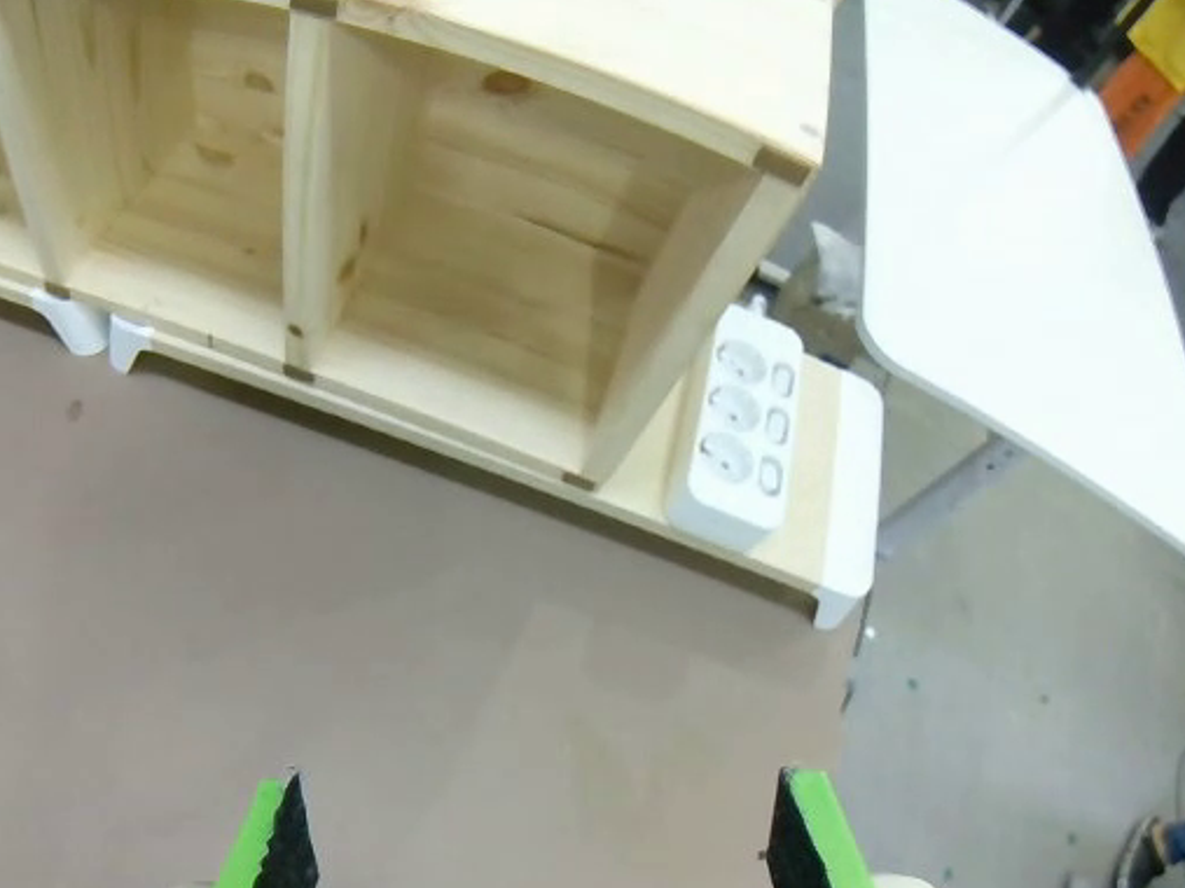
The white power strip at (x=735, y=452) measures 77 millimeters across.
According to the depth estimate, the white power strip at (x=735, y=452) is 530 millimeters from the camera.
